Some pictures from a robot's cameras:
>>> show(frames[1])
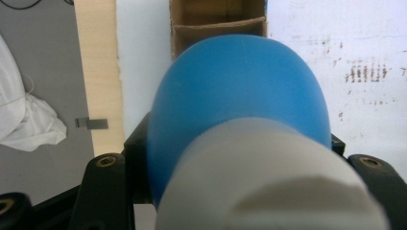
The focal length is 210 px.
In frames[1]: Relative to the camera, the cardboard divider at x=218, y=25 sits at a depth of 8.5 in.
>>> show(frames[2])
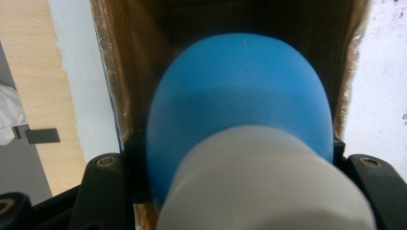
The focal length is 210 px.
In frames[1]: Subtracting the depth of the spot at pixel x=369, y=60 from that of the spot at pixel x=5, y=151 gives 31.1 in.
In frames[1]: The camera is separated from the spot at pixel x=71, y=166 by 45.9 in.
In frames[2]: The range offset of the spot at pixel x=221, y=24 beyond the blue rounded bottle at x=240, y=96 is 5.9 in.
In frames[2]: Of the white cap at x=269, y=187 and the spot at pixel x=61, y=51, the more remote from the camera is the spot at pixel x=61, y=51.
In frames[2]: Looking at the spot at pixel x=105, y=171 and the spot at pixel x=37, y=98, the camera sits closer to the spot at pixel x=105, y=171.
